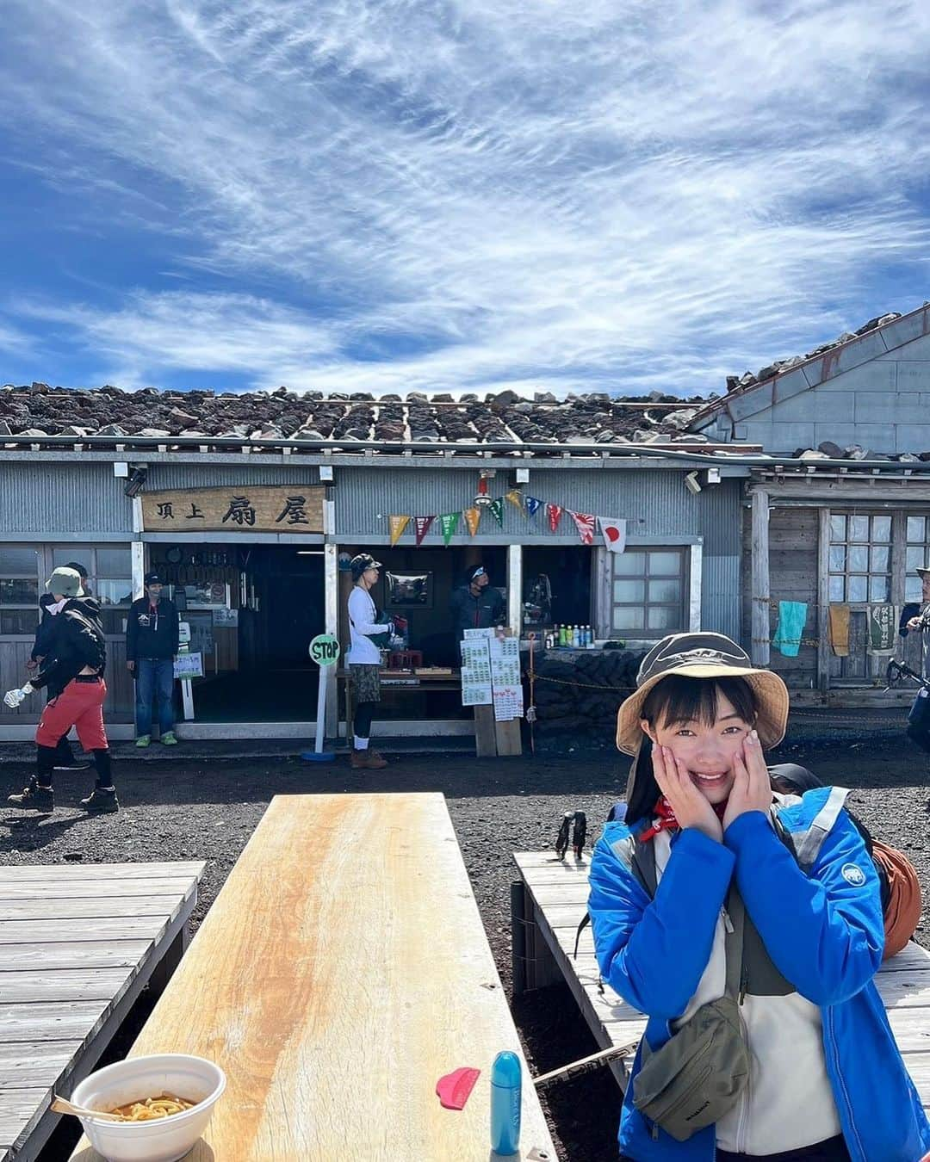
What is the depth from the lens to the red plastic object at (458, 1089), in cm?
221.9
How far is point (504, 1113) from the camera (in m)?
1.938
